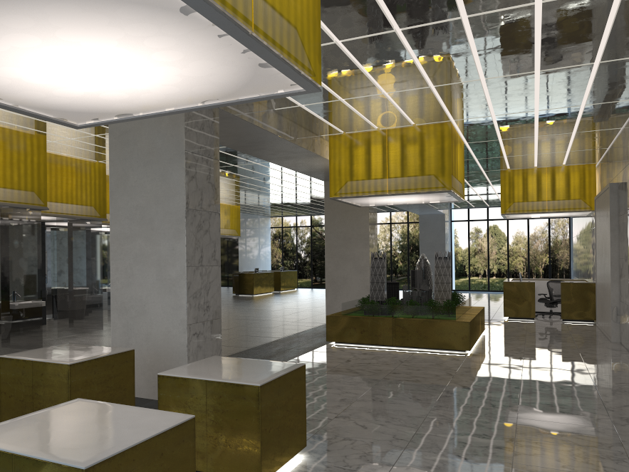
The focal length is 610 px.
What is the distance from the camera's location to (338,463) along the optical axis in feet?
25.0

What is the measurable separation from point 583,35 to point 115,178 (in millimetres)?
7820

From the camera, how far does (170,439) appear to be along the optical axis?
185 inches

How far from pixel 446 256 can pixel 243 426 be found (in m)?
14.0

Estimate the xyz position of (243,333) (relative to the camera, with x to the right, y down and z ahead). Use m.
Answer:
(-2.31, 3.22, 20.15)

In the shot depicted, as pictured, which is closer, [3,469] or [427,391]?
[3,469]

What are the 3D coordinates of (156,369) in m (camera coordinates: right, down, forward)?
(-2.72, 2.36, 10.35)

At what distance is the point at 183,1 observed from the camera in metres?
3.82

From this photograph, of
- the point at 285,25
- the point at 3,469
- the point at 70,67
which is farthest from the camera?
the point at 285,25

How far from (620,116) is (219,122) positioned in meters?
10.8

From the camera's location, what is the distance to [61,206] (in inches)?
714

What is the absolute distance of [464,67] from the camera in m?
12.2

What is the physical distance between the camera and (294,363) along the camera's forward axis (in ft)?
26.0

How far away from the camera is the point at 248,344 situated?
17660mm

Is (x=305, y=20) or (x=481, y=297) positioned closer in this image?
(x=305, y=20)

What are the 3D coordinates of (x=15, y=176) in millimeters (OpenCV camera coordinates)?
(-7437, -1551, 14205)

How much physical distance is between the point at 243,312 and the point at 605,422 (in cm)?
1877

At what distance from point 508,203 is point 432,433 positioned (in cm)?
1906

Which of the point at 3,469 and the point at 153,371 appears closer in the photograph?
the point at 3,469

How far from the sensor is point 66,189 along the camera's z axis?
18414mm

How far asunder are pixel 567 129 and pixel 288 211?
27895mm

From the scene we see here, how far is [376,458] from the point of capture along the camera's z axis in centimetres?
792

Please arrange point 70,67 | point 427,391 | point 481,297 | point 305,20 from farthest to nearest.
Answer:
1. point 481,297
2. point 427,391
3. point 305,20
4. point 70,67
